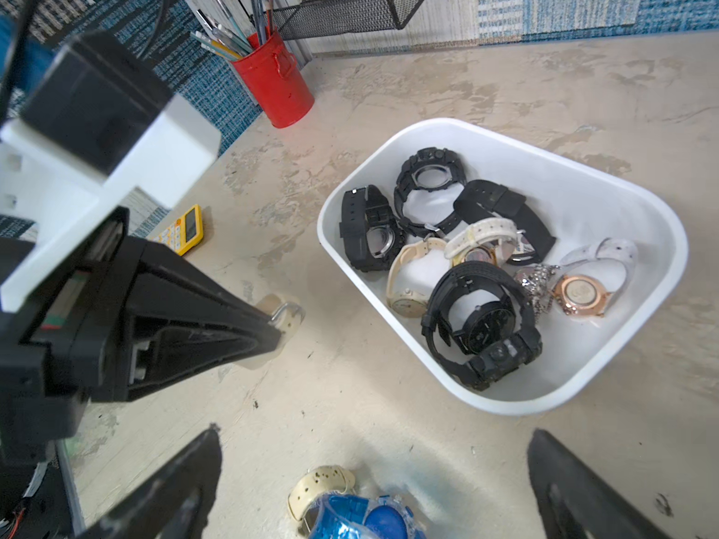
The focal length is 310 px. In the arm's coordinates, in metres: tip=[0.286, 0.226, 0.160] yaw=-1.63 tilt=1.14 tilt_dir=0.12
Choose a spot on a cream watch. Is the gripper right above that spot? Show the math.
Cream watch: pixel (487, 241)
Going straight down, the gripper lands at: (459, 491)
Gap right in the image ≈ 0.051 m
Gap up in the image ≈ 0.146 m
Image right, in the arm's axes = (cos(yaw), sin(yaw)) = (cos(-1.63), sin(-1.63)) = (-0.059, -0.998)
Image up, in the arm's axes = (-sin(yaw), cos(yaw)) = (0.998, -0.059)
Move = gap right × image right + gap up × image up = 0.051 × (-0.059, -0.998) + 0.146 × (0.998, -0.059) = (0.143, -0.060) m
Target = tip + move = (0.286, 0.226) + (0.143, -0.060) = (0.429, 0.166) m
Distance to move = √(0.143² + (-0.060)²) = 0.155 m
Lined up (within 0.02 m)? 0.155 ≥ 0.02, so no
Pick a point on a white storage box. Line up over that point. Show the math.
White storage box: pixel (588, 205)
Going straight down, the gripper lands at: (459, 491)
Gap right in the image ≈ 0.124 m
Gap up in the image ≈ 0.157 m
Image right, in the arm's axes = (cos(yaw), sin(yaw)) = (cos(-1.63), sin(-1.63)) = (-0.059, -0.998)
Image up, in the arm's axes = (-sin(yaw), cos(yaw)) = (0.998, -0.059)
Move = gap right × image right + gap up × image up = 0.124 × (-0.059, -0.998) + 0.157 × (0.998, -0.059) = (0.149, -0.133) m
Target = tip + move = (0.286, 0.226) + (0.149, -0.133) = (0.435, 0.093) m
Distance to move = √(0.149² + (-0.133)²) = 0.200 m
Lined up before the move (within 0.02 m)? 0.200 ≥ 0.02, so no
